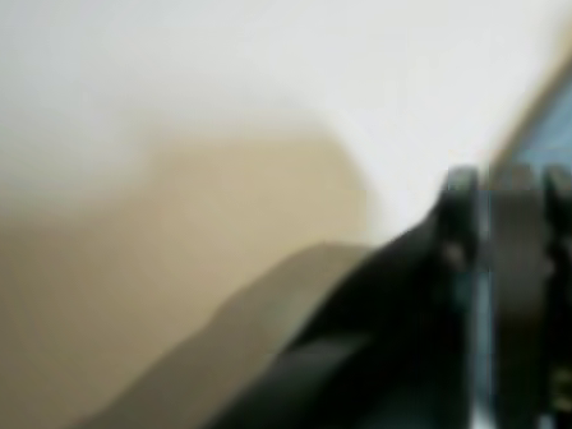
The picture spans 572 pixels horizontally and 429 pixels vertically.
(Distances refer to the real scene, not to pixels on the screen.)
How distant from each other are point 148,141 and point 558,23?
0.097 meters

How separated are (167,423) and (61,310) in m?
0.028

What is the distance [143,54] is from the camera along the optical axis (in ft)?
0.523

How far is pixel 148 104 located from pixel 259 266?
0.041 m

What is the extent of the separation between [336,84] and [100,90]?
0.046 metres

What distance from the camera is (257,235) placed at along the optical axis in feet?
0.472

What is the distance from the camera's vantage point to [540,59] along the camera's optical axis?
15.8 centimetres

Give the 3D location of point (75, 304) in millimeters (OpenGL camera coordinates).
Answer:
(-36, -17, -142)

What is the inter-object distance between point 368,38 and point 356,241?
0.048m

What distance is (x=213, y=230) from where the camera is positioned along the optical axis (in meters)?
0.145

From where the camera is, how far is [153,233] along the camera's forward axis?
0.477 feet

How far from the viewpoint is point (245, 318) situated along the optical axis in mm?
139

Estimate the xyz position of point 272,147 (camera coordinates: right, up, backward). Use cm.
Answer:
(-0.2, 1.4, -15.0)

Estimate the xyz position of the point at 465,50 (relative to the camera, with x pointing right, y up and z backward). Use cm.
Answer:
(4.1, 3.8, -15.9)

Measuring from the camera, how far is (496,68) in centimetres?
15.7

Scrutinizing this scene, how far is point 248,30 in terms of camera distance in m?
0.161

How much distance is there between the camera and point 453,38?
16.0cm

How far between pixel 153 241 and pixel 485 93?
7.6cm
